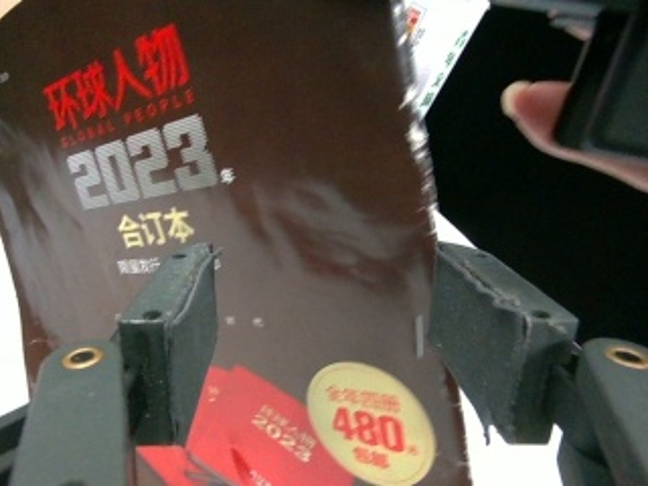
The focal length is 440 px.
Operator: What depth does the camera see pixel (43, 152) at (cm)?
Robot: 17.8
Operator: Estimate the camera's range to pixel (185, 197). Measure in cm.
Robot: 14.7
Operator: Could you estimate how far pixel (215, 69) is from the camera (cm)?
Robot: 12.5
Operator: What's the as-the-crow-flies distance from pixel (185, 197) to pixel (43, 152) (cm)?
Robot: 8.2
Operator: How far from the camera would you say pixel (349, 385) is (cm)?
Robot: 14.4
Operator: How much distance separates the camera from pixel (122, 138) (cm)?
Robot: 15.3
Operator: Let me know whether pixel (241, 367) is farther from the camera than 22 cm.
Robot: No.
